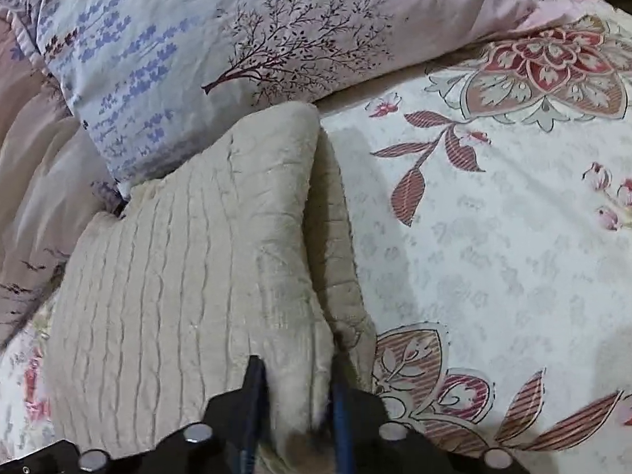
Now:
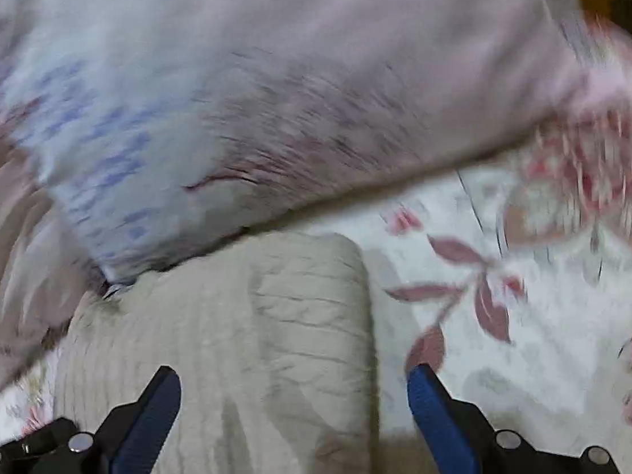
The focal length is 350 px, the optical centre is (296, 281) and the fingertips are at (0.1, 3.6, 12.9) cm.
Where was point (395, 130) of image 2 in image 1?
[369, 33]
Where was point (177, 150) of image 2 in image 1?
[198, 57]
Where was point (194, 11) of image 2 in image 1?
out of view
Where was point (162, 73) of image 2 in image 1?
out of view
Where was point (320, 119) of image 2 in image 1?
[312, 26]
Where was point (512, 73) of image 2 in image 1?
out of view
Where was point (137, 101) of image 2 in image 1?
[166, 22]
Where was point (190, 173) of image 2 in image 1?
[208, 74]
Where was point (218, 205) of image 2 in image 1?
[229, 102]
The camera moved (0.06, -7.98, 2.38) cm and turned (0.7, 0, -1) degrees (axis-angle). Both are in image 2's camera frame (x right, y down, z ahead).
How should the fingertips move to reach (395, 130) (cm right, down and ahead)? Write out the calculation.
Same point in image 1: (369, 33)
Lens distortion: too large to triangulate
Estimated depth: about 15.5 cm
Right of the camera: about 4.8 cm
Down from the camera: about -7.4 cm
From the fingertips = (right, down, depth) - fingertips = (4.8, -7.4, 15.5) - (0.1, 3.6, 12.9) = (4.7, -11.0, 2.6) cm
Would the fingertips close on that exact spot? no
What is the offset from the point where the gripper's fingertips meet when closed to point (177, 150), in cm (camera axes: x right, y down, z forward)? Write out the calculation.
Same point in image 1: (198, 57)
Lens distortion: too large to triangulate
Estimated depth: about 17.2 cm
Right of the camera: about -6.4 cm
Down from the camera: about -7.1 cm
From the fingertips = (right, down, depth) - fingertips = (-6.4, -7.1, 17.2) - (0.1, 3.6, 12.9) = (-6.5, -10.7, 4.3) cm
Would the fingertips close on that exact spot? no
